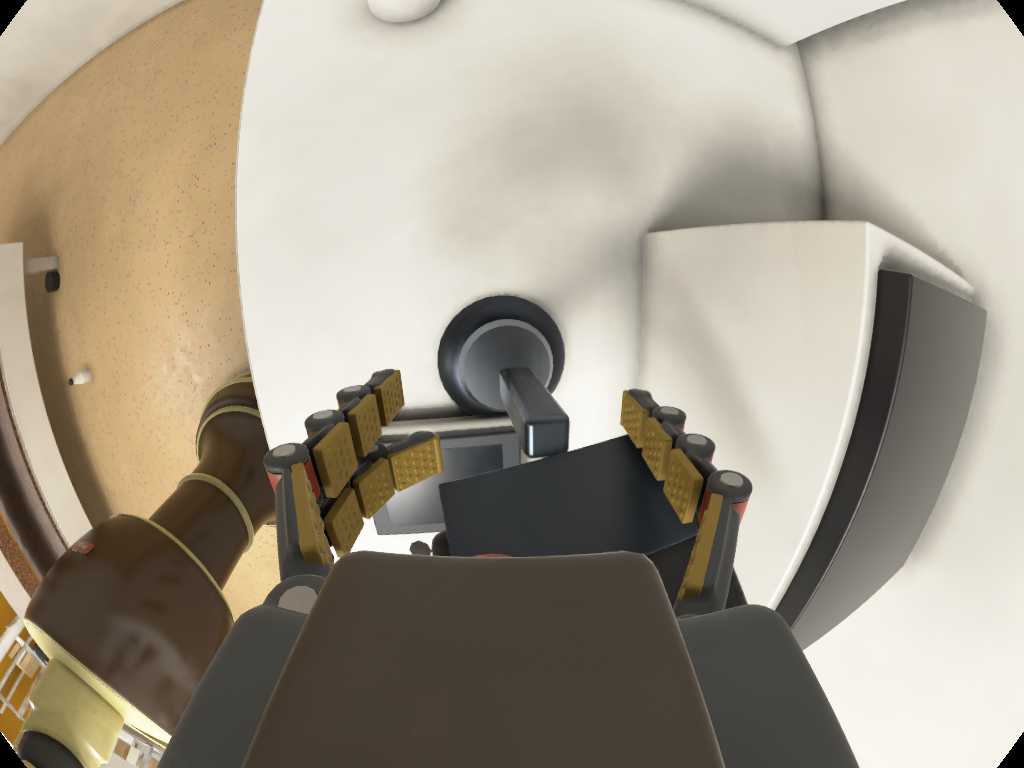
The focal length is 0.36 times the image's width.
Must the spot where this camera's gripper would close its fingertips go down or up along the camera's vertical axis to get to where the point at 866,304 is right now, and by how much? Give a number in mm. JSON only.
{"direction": "up", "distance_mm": 51}

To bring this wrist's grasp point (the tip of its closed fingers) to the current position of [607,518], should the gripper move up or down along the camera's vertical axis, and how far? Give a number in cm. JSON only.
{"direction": "down", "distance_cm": 4.2}

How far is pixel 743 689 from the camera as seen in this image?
0.094 feet

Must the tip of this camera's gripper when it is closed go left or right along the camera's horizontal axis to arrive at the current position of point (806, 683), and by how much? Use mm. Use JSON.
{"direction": "right", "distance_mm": 38}

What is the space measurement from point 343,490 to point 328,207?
241 mm

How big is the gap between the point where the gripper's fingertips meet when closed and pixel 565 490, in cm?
4.0

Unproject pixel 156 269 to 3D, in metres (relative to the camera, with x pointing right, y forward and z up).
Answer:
(-1.297, 0.873, 0.418)

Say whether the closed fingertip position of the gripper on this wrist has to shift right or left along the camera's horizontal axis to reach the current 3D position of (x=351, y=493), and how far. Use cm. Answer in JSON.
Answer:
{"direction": "left", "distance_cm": 5.8}

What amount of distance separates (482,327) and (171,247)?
1396 millimetres

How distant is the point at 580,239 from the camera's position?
11.70 inches

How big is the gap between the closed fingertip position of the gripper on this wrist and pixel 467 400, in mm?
144

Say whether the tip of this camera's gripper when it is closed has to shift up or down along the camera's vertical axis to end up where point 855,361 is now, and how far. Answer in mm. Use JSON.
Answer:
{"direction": "up", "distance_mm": 26}

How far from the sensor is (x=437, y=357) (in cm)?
30.4

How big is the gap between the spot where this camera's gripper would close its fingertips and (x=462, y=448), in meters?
0.15

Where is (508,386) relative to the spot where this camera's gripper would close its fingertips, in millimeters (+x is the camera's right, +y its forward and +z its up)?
(-3, 48, 15)

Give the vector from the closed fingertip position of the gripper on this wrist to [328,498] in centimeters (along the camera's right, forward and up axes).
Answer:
(-6.6, -5.1, -2.5)

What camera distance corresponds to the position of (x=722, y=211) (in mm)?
308

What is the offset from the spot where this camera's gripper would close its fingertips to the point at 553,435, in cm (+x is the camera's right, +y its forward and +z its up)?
(1.8, 0.1, -0.8)

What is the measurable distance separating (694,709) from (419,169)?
1.057 feet

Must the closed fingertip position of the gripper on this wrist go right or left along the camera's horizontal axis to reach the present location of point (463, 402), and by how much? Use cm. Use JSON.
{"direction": "left", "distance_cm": 4.1}
